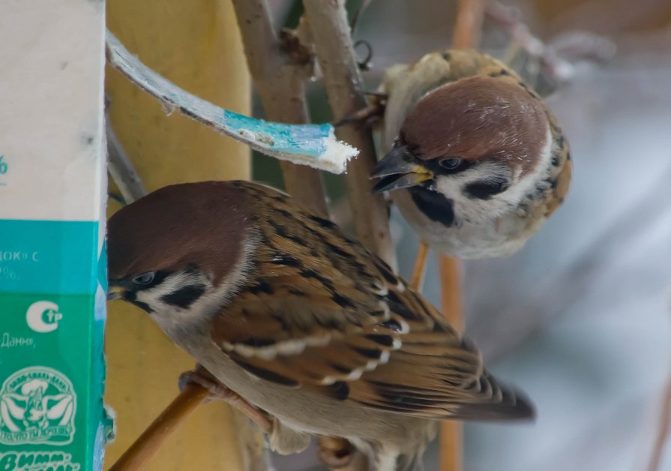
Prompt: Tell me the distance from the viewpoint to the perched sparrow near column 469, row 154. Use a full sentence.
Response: The z-distance from the camera to the perched sparrow near column 469, row 154 is 266 millimetres.

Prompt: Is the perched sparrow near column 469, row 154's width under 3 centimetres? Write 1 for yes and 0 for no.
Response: 0

